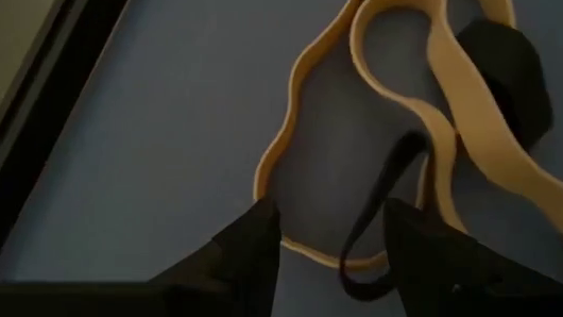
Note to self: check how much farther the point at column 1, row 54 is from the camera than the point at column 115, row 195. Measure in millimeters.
34mm
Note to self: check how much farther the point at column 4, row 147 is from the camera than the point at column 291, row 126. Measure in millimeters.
26mm
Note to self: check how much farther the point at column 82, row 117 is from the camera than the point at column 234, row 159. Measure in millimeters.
26mm
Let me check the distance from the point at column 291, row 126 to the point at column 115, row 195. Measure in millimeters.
92mm
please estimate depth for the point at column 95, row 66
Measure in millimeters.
185mm
